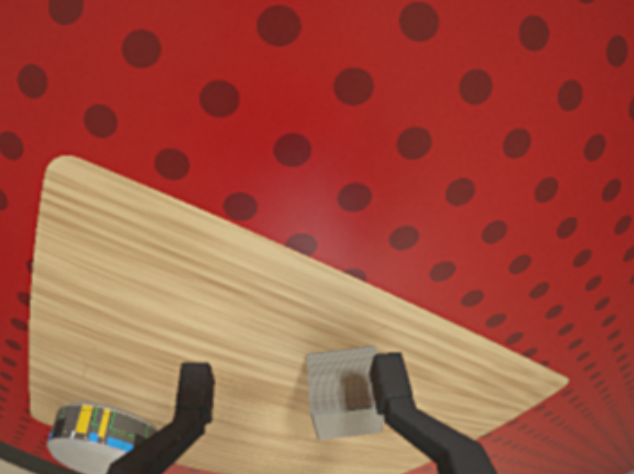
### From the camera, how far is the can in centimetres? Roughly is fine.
21

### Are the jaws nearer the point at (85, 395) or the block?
block

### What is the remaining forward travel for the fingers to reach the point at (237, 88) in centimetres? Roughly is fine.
3

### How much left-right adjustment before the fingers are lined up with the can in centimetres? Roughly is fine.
left: 12

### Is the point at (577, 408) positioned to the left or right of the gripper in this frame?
right

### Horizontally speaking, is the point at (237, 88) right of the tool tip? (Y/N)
N.

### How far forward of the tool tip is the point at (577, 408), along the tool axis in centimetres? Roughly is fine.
3

